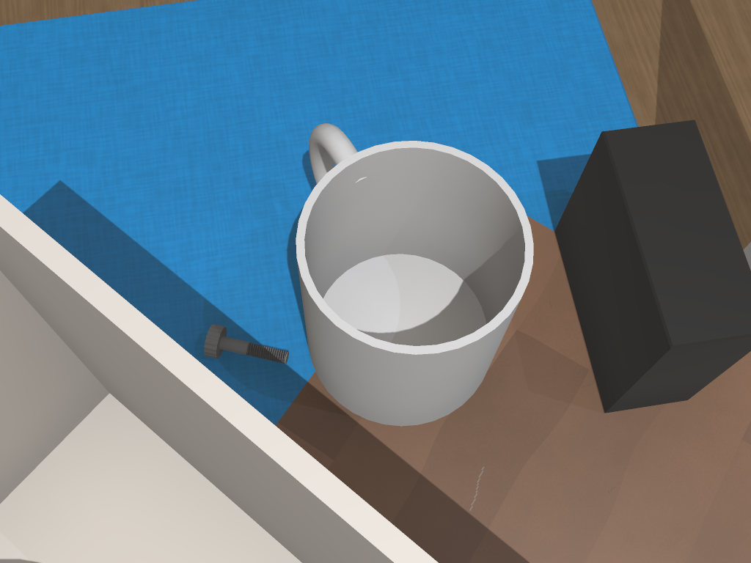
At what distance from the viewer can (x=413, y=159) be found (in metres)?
0.326

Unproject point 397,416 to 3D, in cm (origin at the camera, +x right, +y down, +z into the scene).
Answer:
(0.9, 5.6, 35.9)

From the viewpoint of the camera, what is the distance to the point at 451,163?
12.73 inches

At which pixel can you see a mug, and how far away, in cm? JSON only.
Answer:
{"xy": [407, 274], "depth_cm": 39.7}

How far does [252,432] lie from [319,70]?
329 millimetres

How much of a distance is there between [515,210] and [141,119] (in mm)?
215

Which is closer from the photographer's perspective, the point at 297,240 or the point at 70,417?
the point at 297,240

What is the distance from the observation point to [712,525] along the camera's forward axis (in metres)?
0.359

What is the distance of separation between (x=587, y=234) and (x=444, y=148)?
3.37 inches

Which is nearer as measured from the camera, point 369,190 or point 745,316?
point 745,316

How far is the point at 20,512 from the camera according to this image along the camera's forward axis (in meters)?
0.351

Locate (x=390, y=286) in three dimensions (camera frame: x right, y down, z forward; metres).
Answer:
(0.007, 0.003, 0.395)

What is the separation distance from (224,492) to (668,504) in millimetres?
184

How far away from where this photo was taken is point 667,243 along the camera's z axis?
31.5cm

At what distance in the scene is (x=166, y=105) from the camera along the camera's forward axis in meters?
0.436

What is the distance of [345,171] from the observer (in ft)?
1.041

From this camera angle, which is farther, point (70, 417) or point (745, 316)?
point (70, 417)

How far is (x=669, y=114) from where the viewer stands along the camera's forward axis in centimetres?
154.6
